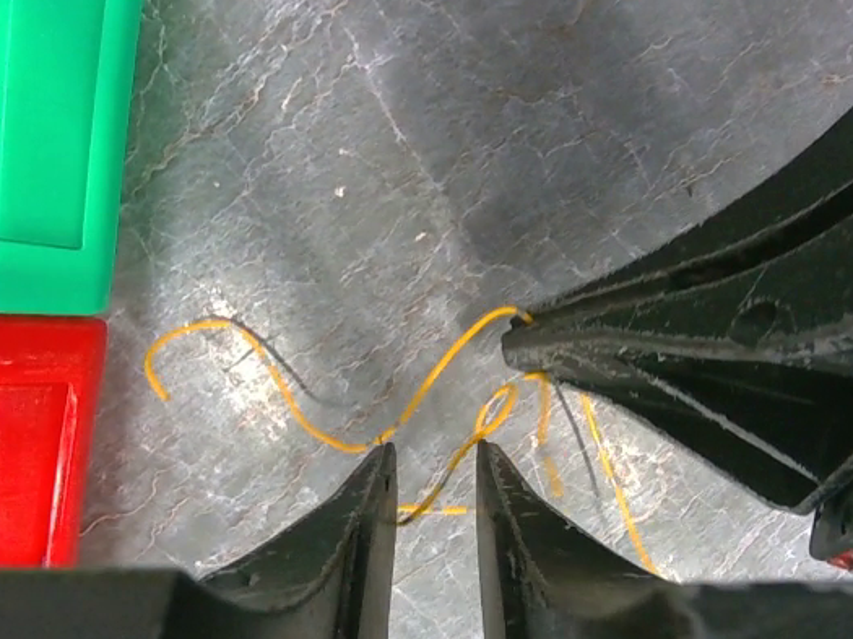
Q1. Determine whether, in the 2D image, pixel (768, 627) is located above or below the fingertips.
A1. below

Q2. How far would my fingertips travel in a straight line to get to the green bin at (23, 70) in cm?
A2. 11.8 centimeters

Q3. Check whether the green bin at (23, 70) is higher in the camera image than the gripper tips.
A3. yes

